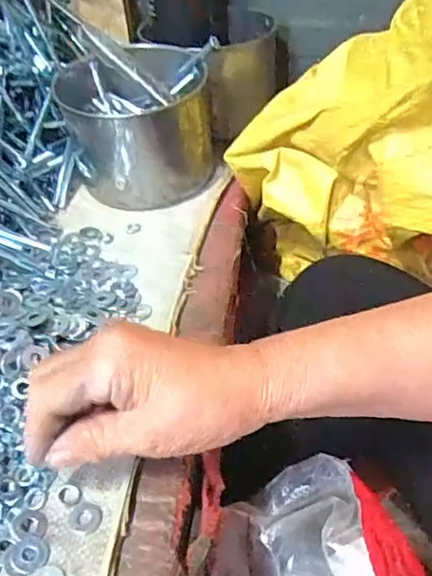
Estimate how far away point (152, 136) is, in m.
0.479
